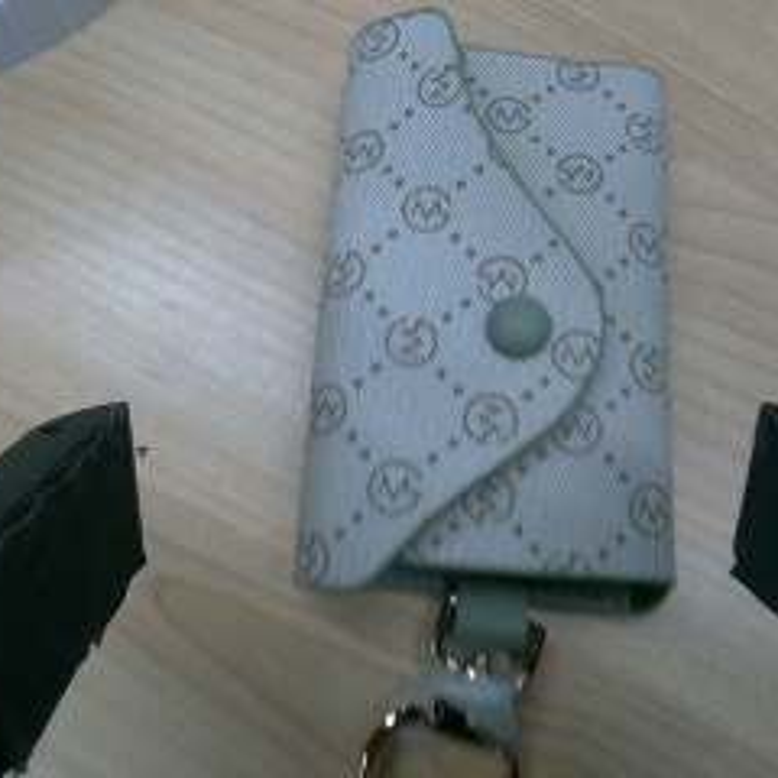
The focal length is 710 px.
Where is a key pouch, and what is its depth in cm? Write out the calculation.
Position in the image: (494, 316)
Edge pixels: (326, 296), (665, 322)
Size in the image = √((665 - 326)² + (322 - 296)²) = 340 px
True size ≈ 6.0 cm
Depth = focal length · true size / size in the image = 710 · 6.0 / 340 = 12.5 cm
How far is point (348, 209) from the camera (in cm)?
12.6
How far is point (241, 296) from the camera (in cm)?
14.4
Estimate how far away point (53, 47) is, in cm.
15.7
